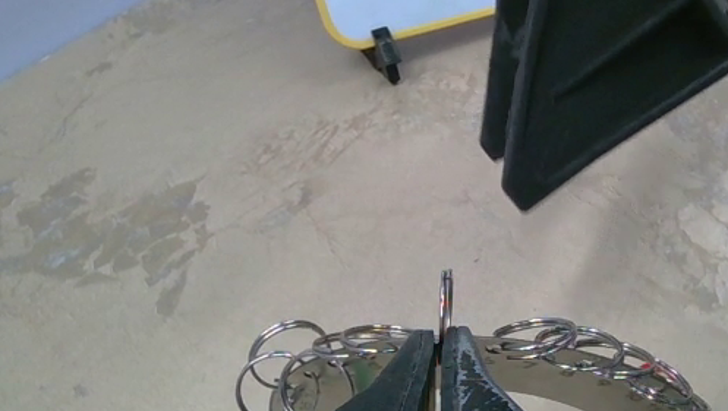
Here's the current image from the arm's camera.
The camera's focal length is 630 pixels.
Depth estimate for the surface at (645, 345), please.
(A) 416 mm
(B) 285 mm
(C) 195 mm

(B)

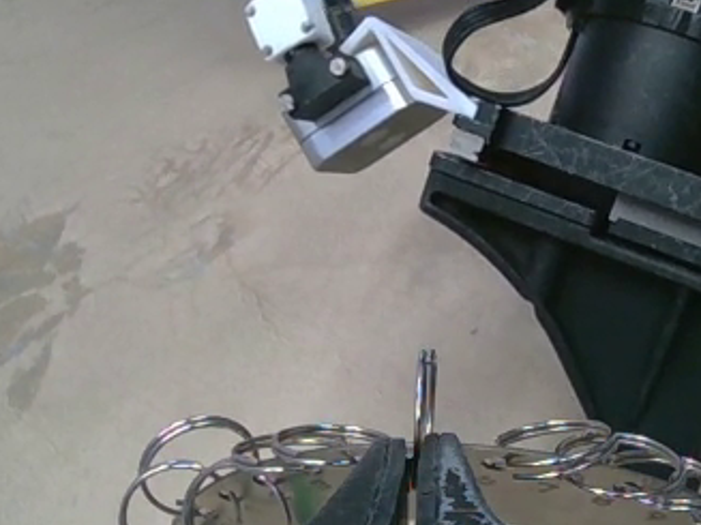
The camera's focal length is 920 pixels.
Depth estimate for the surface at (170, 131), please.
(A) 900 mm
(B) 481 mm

(B)

